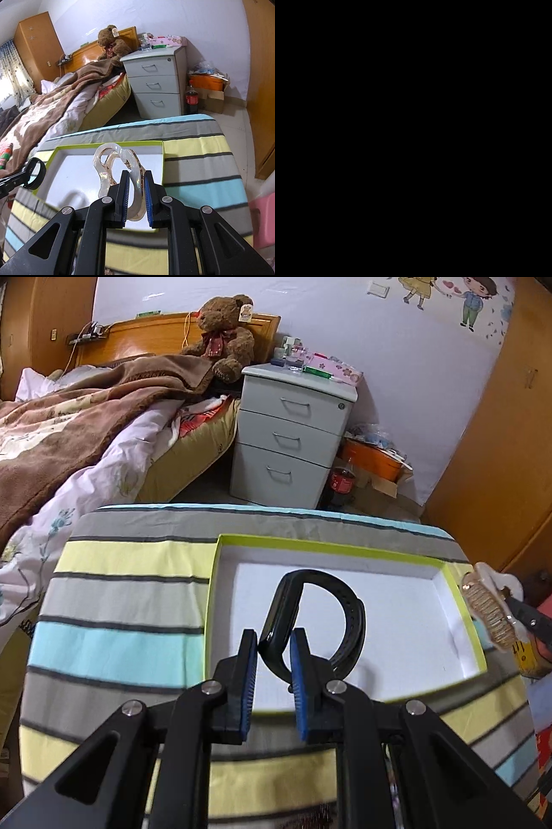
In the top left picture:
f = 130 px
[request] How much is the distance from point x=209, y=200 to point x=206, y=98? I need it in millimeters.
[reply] 988 millimeters
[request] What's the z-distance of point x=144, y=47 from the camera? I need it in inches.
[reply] 34.2 inches
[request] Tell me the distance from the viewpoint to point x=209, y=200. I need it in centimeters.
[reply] 15.9 centimeters
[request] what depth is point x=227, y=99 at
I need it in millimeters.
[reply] 1035 millimeters
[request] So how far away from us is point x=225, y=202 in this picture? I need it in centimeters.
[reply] 14.7 centimeters
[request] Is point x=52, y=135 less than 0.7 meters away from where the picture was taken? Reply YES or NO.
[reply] YES
